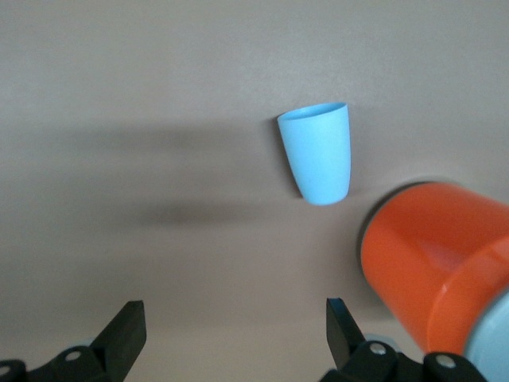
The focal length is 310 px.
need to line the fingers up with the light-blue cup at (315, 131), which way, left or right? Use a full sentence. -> Relative to the gripper, the light-blue cup at (315, 131) is on the right.
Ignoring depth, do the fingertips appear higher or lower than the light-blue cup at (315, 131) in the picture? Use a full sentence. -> In the picture, the fingertips appear lower than the light-blue cup at (315, 131).
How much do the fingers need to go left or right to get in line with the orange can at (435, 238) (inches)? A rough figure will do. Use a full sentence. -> The sideways correction needed to align the end effector with the orange can at (435, 238) is 7 inches right.
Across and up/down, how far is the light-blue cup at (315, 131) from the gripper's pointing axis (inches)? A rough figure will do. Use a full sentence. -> The sideways and vertical offset from the gripper's axis to the light-blue cup at (315, 131) is 3 inches right and 4 inches up.
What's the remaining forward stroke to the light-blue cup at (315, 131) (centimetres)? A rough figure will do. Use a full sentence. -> The remaining forward travel before the fingers are even with the light-blue cup at (315, 131) is 16 centimetres.
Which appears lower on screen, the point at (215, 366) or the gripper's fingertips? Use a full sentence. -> The point at (215, 366) is lower in the picture.
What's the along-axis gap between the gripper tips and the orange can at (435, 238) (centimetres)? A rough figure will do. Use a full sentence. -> The axial distance from the jaws to the orange can at (435, 238) is 13 centimetres.
